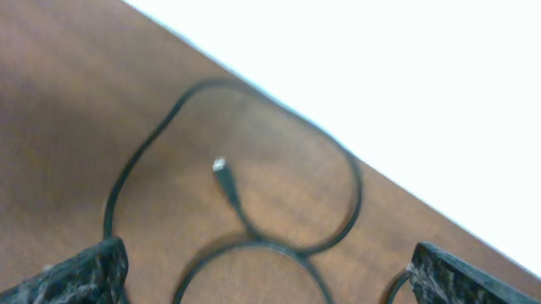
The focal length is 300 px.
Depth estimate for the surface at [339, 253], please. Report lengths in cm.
27.5 centimetres.
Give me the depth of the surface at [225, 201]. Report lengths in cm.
About 26.7 centimetres from the camera.
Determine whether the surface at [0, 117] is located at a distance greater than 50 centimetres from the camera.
No.
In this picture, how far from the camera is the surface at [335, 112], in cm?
Approximately 32.5 centimetres.
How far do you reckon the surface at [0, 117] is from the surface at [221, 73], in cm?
Somewhere around 20.0 centimetres.
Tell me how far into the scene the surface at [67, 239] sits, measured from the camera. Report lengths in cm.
Around 21.9 centimetres.
